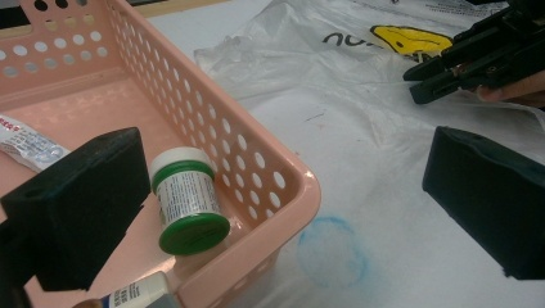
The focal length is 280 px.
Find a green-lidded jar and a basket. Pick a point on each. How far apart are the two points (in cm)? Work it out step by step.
Green-lidded jar: at (185, 198), depth ≈ 15.5 cm
Basket: at (257, 148), depth ≈ 13.5 cm
Offset in the image plane ≈ 4.9 cm
Depth offset = 15.5 − 13.5 = 2.0 cm
Straight-line distance = √(offset in the image plane² + depth offset²) = √(4.9² + 2.0²) = 5.3 cm
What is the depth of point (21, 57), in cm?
24.1
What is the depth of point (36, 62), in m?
0.249
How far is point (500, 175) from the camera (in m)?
0.061
